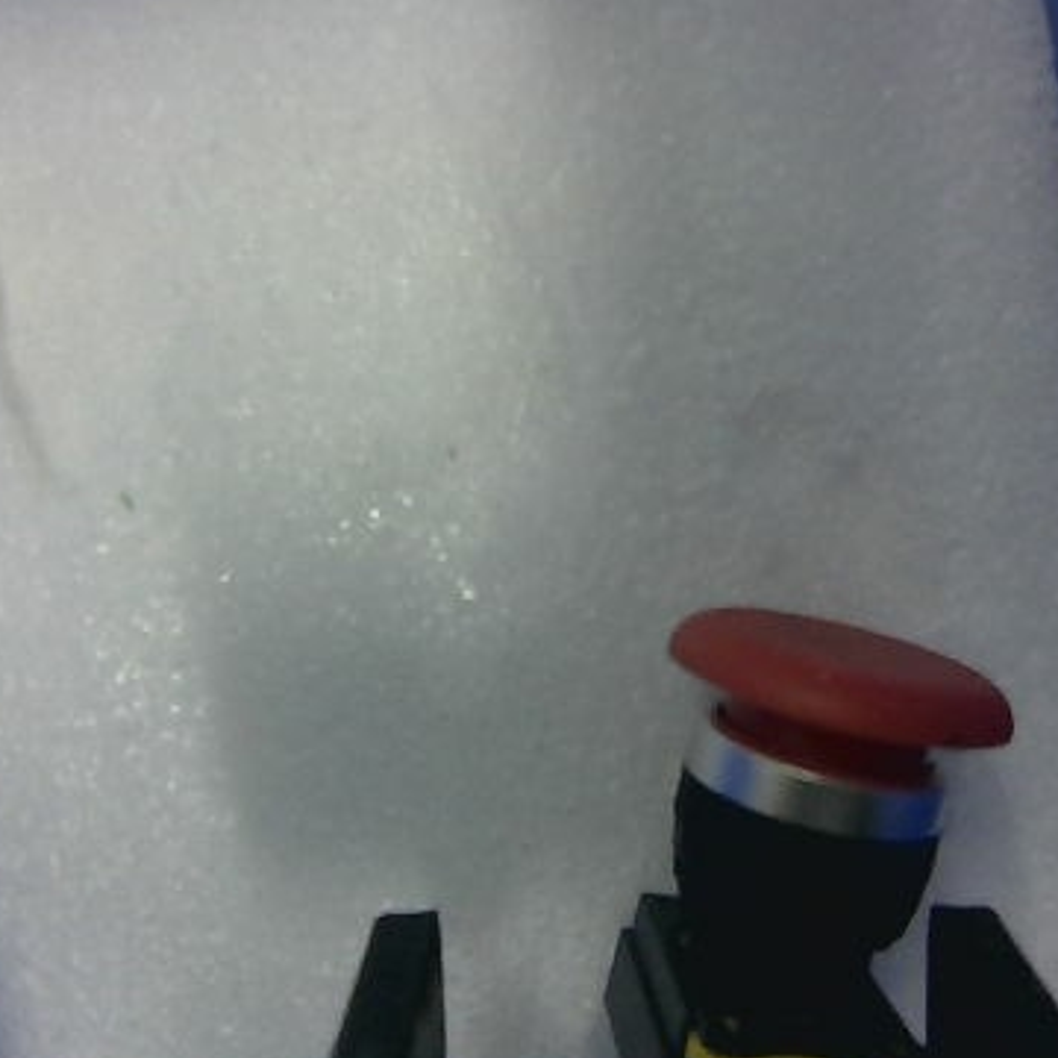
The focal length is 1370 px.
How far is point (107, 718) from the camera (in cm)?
18.1
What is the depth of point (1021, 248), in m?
0.178
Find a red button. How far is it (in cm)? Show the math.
Position in the image: (850, 703)
Endpoints: (671, 654), (999, 745)
Apparent size = √((999 − 671)² + (745 − 654)²) = 340 px
Actual size ≈ 3.7 cm
Depth = focal length × actual size / apparent size = 1370 × 3.7 / 340 = 14.9 cm
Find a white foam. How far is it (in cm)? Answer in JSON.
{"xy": [257, 327], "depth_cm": 17.5}
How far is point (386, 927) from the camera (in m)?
0.146
